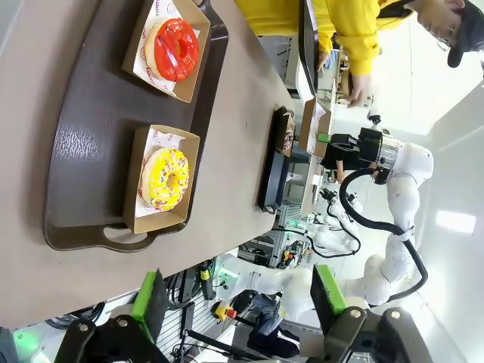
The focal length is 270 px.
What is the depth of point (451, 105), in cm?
306.9
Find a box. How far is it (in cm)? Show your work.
Location: (162, 219)
Edge pixels: (152, 230), (168, 127)
Span in the image = √((168 − 152)² + (230 − 127)²) = 104 px
Real span ≈ 14.9 cm
Distance from the camera = focal length × real span ÷ span in the image = 270 × 14.9 ÷ 104 = 38.7 cm
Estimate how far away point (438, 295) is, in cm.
252.9
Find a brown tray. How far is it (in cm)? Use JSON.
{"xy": [108, 102], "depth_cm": 29.2}
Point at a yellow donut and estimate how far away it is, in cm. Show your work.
Location: (165, 172)
Edge pixels: (152, 205), (178, 150)
Span in the image = √((178 − 152)² + (205 − 150)²) = 61 px
Real span ≈ 8.8 cm
Distance from the camera = focal length × real span ÷ span in the image = 270 × 8.8 ÷ 61 = 39.0 cm
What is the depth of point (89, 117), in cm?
27.2
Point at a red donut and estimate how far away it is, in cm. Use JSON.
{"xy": [172, 43], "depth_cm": 31.5}
